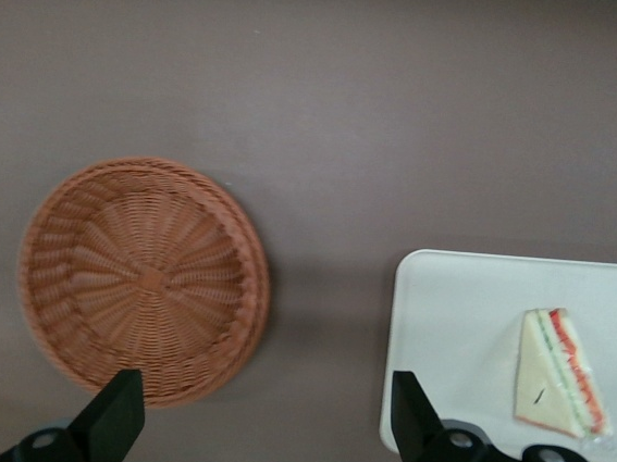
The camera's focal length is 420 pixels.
Please report the distance between the lens and point (x=383, y=320).
a: 24.5 centimeters b: 113.5 centimeters c: 11.4 centimeters d: 52.8 centimeters
Answer: d
Tell me how far into the scene point (x=90, y=263) sits, measured from the camera.
a: 51.9 centimeters b: 5.1 centimeters c: 24.0 centimeters d: 11.1 centimeters
Answer: a
Say the depth of point (x=189, y=221).
a: 234.3 centimeters b: 50.7 centimeters c: 23.6 centimeters d: 109.0 centimeters
Answer: b
Where along the depth axis is point (x=276, y=390), counting from the camera?
a: 94.4 centimeters b: 53.8 centimeters
Answer: b
Distance, point (x=383, y=320) to point (x=345, y=327)?
a: 3.2 centimeters b: 7.4 centimeters c: 11.3 centimeters d: 4.9 centimeters
Answer: d
What's the as-the-crow-flies distance from point (x=189, y=221) to point (x=377, y=180)?
a: 13.9 centimeters b: 8.4 centimeters c: 23.1 centimeters d: 38.4 centimeters
Answer: c
